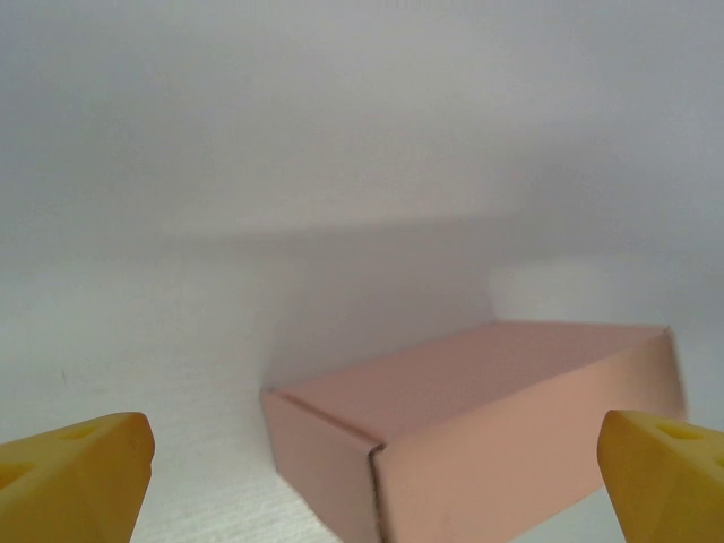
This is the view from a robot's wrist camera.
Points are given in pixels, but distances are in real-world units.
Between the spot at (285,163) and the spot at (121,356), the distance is 113 millimetres.
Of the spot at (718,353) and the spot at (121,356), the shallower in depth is the spot at (121,356).
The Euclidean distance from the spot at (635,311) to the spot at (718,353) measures 132 millimetres.
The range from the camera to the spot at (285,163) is 217 millimetres.
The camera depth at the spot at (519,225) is 292 millimetres.
